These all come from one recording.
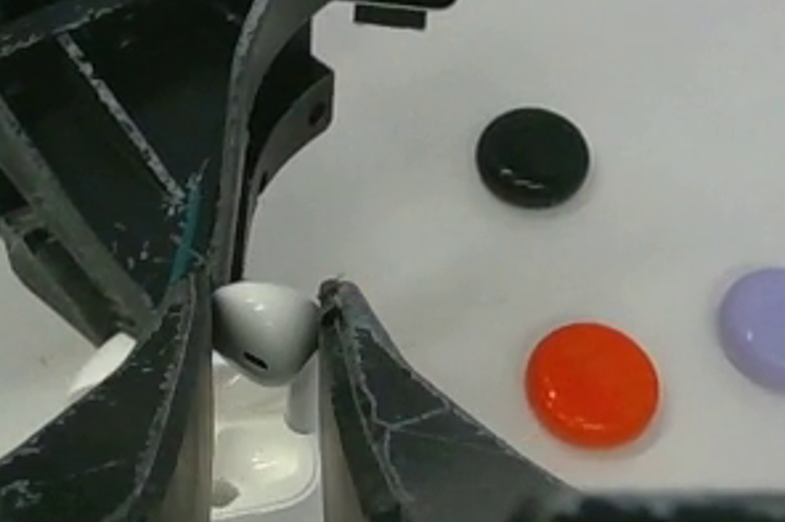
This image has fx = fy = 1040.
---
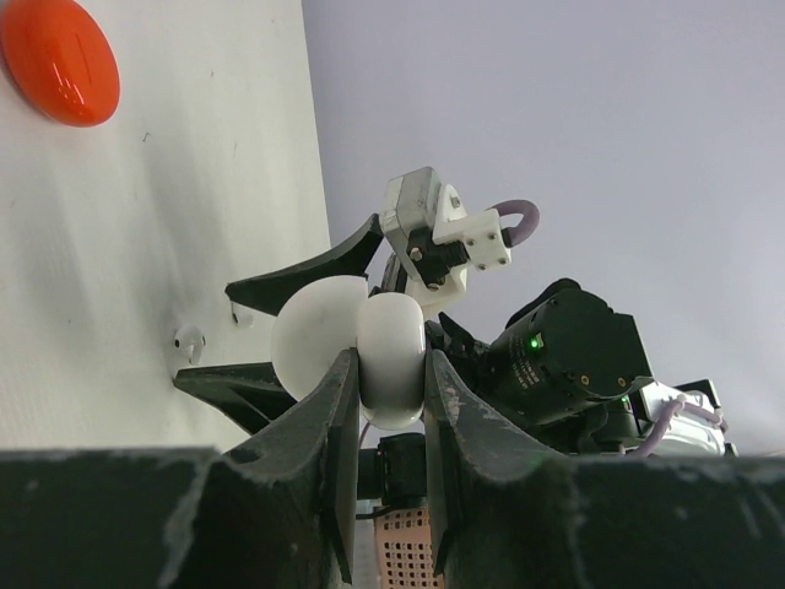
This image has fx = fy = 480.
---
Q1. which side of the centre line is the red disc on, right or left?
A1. left

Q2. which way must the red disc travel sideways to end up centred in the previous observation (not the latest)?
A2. left

